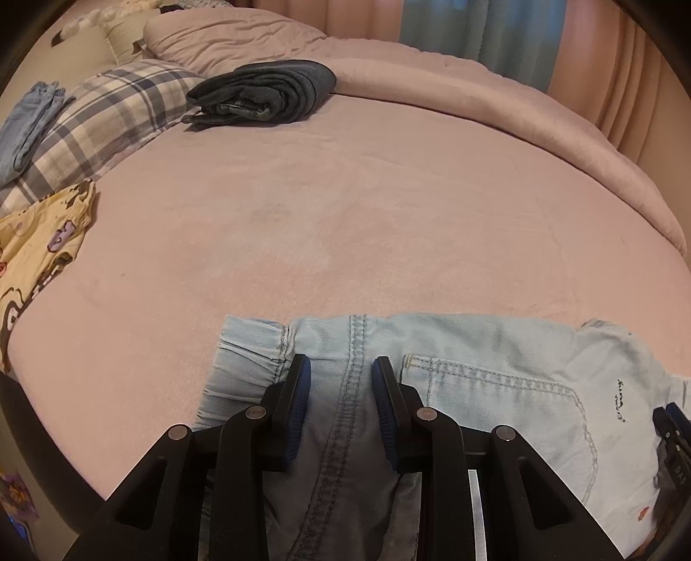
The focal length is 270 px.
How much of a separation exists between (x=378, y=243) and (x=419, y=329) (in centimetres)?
7.4

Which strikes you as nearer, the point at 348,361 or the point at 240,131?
the point at 348,361

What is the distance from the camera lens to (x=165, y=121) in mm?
353

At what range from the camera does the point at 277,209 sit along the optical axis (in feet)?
0.646

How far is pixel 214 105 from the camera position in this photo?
295 millimetres

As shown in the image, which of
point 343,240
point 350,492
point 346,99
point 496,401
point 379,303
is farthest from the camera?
point 346,99

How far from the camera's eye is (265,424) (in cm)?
7.1

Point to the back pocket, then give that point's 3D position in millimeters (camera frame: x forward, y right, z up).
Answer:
(510, 401), at (109, 85, -53)

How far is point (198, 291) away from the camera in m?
0.149

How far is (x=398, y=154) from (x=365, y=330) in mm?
233

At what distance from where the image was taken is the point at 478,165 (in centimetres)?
27.4

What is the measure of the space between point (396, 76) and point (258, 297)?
1.684 ft

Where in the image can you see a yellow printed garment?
[39, 241]

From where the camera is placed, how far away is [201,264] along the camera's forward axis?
0.162 meters

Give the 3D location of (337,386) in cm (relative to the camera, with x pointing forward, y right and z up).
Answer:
(11.2, -0.2, -3.9)

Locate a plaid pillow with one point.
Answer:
[99,116]

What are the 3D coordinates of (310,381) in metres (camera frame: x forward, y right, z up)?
(0.110, -0.013, -0.036)

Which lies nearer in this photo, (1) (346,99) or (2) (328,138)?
(2) (328,138)

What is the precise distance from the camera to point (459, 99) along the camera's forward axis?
0.375 meters

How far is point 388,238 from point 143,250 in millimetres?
192
